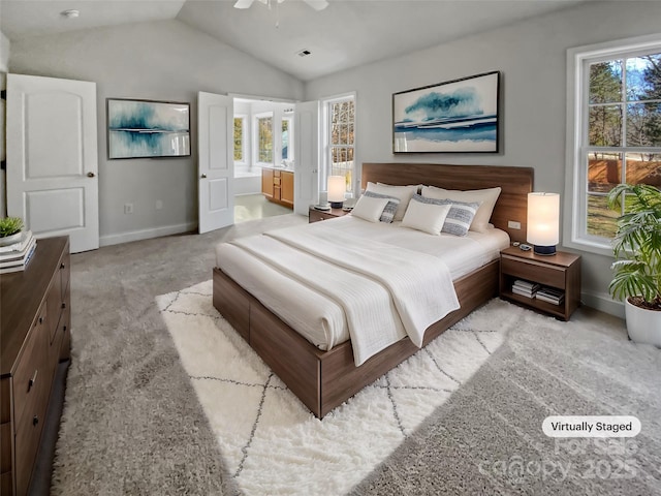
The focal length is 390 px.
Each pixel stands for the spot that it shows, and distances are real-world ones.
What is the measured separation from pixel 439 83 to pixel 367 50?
3.81ft

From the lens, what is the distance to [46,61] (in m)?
4.50

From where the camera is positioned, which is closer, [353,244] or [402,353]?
[402,353]

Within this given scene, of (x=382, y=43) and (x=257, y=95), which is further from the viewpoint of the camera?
(x=257, y=95)

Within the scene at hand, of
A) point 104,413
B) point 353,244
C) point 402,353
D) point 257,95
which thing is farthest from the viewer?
point 257,95

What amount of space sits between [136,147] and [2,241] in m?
3.94

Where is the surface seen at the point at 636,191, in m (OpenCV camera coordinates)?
(2.06, -0.38, 2.62)

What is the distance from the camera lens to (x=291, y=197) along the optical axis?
8398 millimetres

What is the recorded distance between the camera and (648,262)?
261 centimetres

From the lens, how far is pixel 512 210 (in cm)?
369

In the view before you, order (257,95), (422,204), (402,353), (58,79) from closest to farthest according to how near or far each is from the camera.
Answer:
(402,353) < (422,204) < (58,79) < (257,95)

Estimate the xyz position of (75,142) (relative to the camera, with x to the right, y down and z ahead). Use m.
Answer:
(-3.03, -1.26, 4.66)

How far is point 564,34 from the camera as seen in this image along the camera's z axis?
10.5 feet

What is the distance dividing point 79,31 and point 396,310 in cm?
510

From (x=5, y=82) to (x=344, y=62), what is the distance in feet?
13.0

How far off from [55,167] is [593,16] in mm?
5517

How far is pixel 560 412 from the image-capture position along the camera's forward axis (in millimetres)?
1948

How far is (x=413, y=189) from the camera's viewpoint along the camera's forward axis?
4.30m

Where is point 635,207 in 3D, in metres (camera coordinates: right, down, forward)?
(2.09, -0.28, 2.68)

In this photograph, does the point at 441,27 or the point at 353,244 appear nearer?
the point at 353,244

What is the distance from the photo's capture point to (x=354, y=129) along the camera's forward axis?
5.61m

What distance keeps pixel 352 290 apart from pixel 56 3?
4023 millimetres

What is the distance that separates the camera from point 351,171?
607 cm
